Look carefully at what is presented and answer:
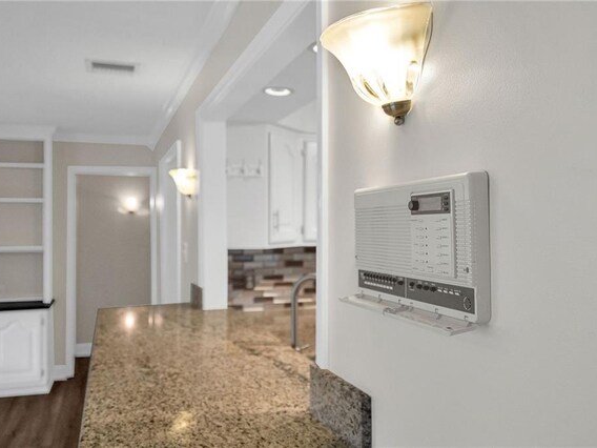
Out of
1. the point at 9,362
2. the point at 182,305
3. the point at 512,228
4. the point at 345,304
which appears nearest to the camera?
the point at 512,228

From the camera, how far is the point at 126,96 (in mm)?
3755

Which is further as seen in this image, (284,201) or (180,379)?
(284,201)

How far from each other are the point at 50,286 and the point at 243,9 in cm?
388

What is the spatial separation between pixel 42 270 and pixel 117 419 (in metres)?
4.29

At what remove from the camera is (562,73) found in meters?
0.61

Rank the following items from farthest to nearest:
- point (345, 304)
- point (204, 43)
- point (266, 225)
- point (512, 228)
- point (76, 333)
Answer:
point (76, 333) > point (266, 225) > point (204, 43) > point (345, 304) > point (512, 228)

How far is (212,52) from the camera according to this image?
2.63 metres

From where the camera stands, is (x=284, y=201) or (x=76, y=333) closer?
(x=284, y=201)

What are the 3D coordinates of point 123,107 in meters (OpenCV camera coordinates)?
(-1.39, -0.93, 4.14)

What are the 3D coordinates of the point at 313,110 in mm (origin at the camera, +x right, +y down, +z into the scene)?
(110, -814, 3726)

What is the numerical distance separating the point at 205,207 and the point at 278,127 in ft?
3.99

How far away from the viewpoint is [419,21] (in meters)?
0.84

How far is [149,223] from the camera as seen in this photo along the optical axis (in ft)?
21.5

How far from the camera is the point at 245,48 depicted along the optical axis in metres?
2.02

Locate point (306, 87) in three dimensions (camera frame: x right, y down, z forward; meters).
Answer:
(0.04, -0.73, 2.78)

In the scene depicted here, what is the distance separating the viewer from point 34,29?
246 cm

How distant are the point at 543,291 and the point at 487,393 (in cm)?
19

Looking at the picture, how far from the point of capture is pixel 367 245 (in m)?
1.00

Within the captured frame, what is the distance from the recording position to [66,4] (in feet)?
7.16

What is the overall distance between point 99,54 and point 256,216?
1.49 metres

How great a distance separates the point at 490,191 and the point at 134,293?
6.35m

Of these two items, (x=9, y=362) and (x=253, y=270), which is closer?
(x=253, y=270)
